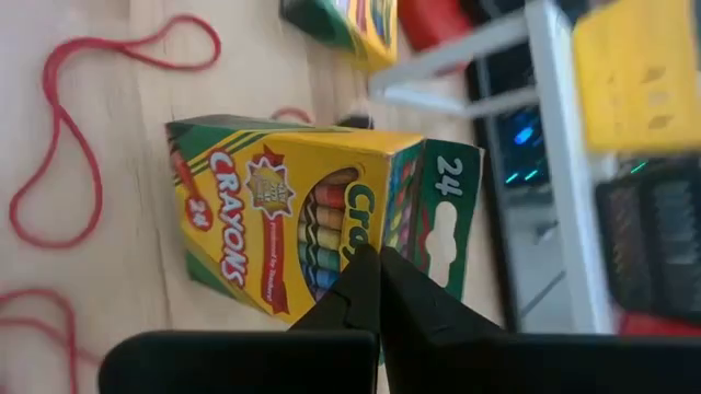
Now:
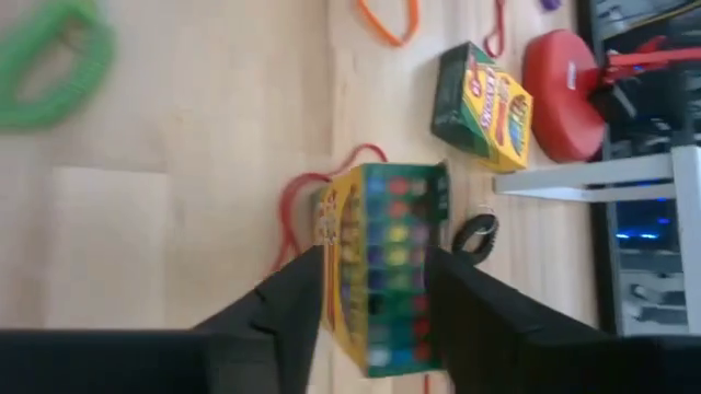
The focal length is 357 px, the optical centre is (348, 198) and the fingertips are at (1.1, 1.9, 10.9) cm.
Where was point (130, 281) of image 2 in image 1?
out of view
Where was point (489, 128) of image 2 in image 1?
[347, 9]
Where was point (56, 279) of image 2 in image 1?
out of view
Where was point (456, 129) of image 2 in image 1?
[308, 9]
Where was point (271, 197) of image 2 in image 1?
[31, 61]
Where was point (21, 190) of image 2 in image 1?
out of view
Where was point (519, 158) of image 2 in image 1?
[387, 51]
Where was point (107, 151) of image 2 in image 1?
out of view
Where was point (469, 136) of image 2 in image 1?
[326, 19]
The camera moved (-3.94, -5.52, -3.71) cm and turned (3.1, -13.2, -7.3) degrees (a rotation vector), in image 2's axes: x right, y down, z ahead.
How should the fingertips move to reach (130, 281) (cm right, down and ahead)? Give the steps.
Same point in image 1: out of view, so can't triangulate
Estimated depth ≈ 15.6 cm
Right of the camera = (x − centre x) × depth ÷ focal length = (130 − 348) × 15.6 ÷ 357 = -9.5 cm
Down from the camera = (y − centre y) × depth ÷ focal length = (281 − 198) × 15.6 ÷ 357 = 3.6 cm
Offset = (right, down, depth) − fingertips = (-9.5, 3.6, 15.6) − (1.1, 1.9, 10.9) = (-10.6, 1.7, 4.7) cm
Between the fingers? no
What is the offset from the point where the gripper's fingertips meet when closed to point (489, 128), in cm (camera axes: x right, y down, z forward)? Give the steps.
Same point in image 1: (347, 9)
Lens distortion: small
Without the rotation = (347, 9) rotated by (-3.1, 13.2, 7.3) degrees = (453, 34)
Disparity in y = 34 − 128 = -94 px
Pixels from centre = 34 − 198 = -164 px
Depth = (focal length × move down − pixels from centre × move ahead) ÷ disparity = (357 × (-5.52) − (-164) × (-3.71)) ÷ (-94) = (-1970.64 − 608.44) ÷ (-94) = -2579.08 ÷ (-94) = 27.4 cm
Right of the camera = (x − centre x) × depth ÷ focal length = (489 − 348) × 27.4 ÷ 357 = 10.8 cm
Down from the camera = (y − centre y) × depth ÷ focal length = (128 − 198) × 27.4 ÷ 357 = -5.4 cm
Offset = (right, down, depth) − fingertips = (10.8, -5.4, 27.4) − (1.1, 1.9, 10.9) = (9.7, -7.3, 16.5) cm
Between the fingers? no
